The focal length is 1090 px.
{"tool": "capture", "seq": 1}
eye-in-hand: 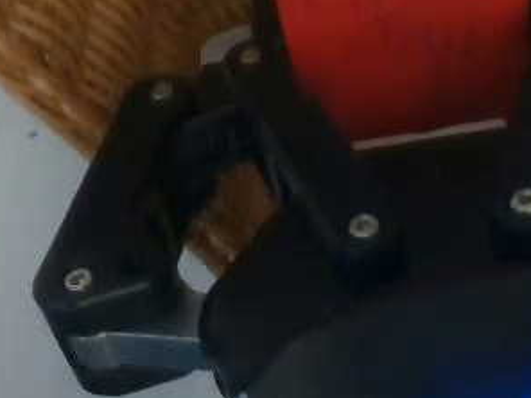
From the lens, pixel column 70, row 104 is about 274 mm away.
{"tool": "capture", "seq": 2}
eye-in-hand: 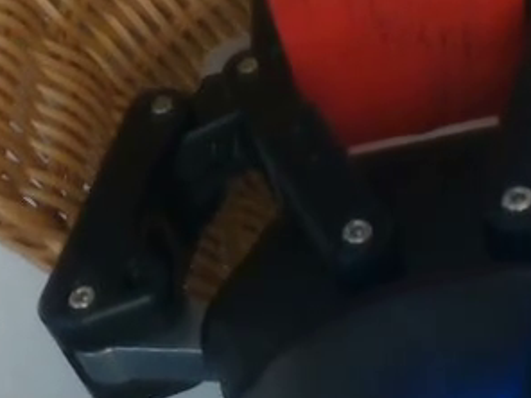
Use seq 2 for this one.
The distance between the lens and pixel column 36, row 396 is 390 mm.
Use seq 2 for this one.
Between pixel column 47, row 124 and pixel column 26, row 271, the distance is 92 mm.
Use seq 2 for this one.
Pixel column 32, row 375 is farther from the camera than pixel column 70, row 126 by 103 mm.
